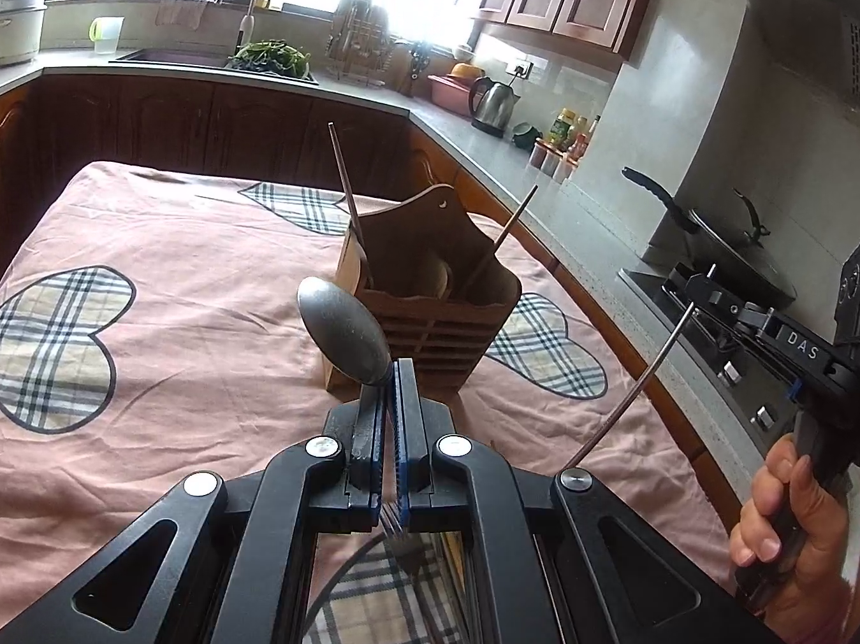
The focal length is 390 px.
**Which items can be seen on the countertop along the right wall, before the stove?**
A kettle, jars, bottles and a pink basin

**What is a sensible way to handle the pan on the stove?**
Lift it by its long handle and assume the metal may be hot.

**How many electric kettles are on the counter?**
There is one electric kettle on the counter.

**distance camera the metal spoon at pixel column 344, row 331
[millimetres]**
~107 millimeters

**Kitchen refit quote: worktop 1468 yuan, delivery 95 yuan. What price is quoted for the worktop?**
1468 yuan

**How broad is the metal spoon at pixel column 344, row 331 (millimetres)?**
~18 millimeters

